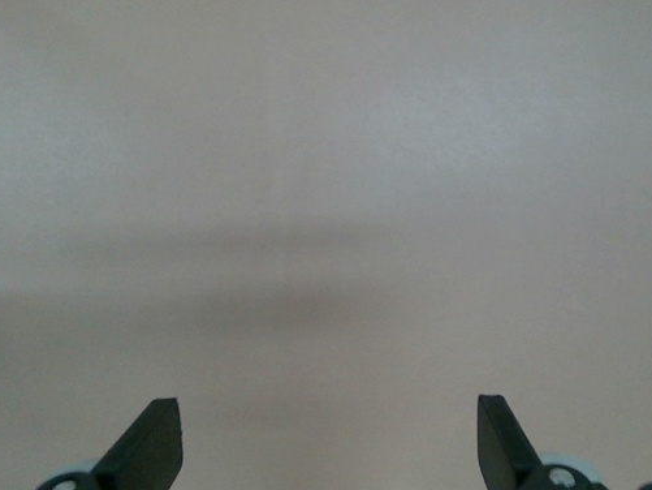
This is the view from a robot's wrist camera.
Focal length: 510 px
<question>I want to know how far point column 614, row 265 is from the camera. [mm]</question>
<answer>604 mm.</answer>
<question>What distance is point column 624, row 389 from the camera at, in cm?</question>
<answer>Close to 63 cm.</answer>
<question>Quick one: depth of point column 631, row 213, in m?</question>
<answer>It's roughly 0.59 m from the lens.</answer>
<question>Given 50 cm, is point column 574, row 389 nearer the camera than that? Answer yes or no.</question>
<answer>No.</answer>
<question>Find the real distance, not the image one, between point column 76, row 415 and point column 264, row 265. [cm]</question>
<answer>It comes to 34 cm.</answer>
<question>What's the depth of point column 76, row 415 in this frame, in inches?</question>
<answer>The depth is 28 in.</answer>
